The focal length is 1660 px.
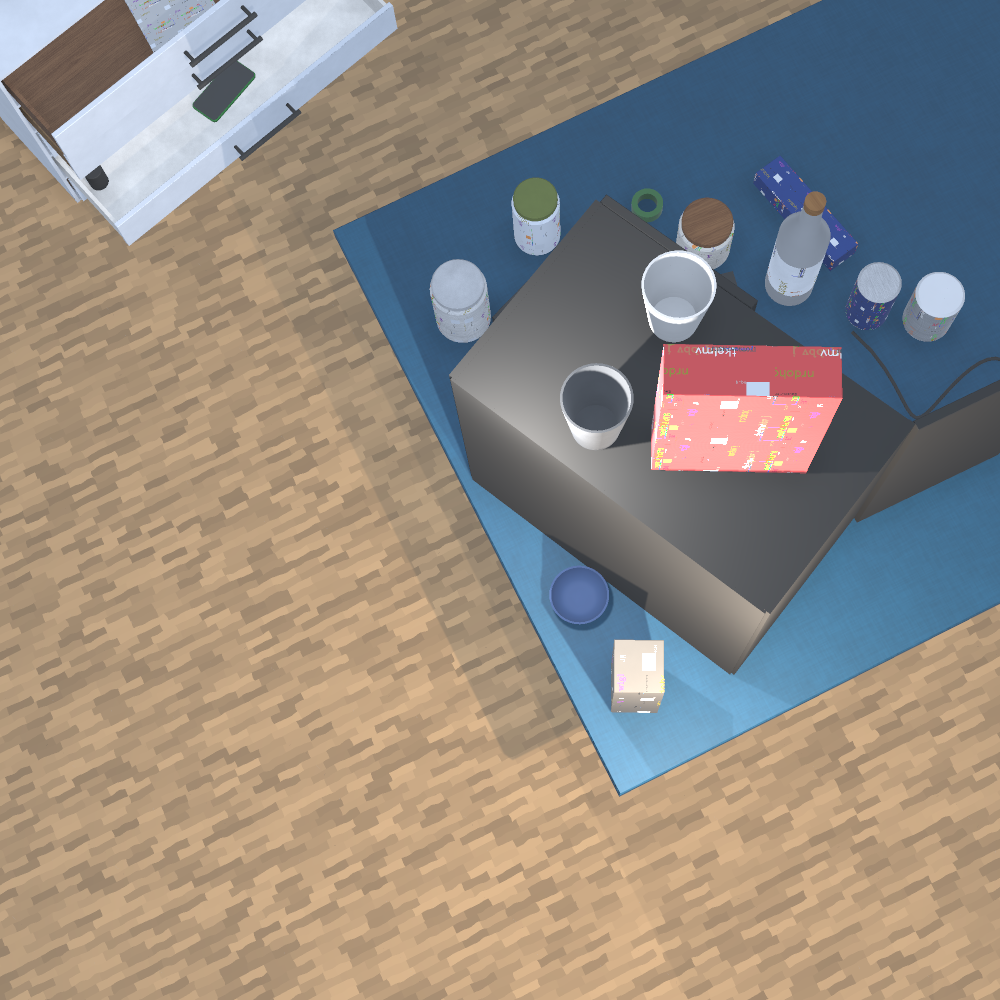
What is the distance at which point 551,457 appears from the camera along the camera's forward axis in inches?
82.15

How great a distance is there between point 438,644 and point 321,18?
1372 mm

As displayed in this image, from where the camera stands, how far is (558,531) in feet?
8.017

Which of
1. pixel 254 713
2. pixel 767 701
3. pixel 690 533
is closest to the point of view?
pixel 690 533

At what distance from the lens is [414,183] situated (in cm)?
357.3

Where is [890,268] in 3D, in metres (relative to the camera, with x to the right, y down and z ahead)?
(0.588, -0.348, 2.491)

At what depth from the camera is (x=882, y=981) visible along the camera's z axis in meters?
3.107

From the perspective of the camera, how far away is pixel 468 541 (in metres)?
3.362

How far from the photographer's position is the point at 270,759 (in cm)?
326.5

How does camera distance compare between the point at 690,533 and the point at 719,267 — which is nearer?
the point at 690,533

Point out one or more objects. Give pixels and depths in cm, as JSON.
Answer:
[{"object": "jar", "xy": [536, 216], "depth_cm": 251.8}]

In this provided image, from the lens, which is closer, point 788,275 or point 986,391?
point 986,391

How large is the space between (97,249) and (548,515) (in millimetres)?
1600

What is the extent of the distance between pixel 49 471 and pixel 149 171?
66.4 cm

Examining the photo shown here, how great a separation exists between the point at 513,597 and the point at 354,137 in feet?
3.547

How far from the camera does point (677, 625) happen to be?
2.425 metres

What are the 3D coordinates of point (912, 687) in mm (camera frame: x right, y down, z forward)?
(809, 368, 3246)

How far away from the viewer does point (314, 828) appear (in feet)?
10.585
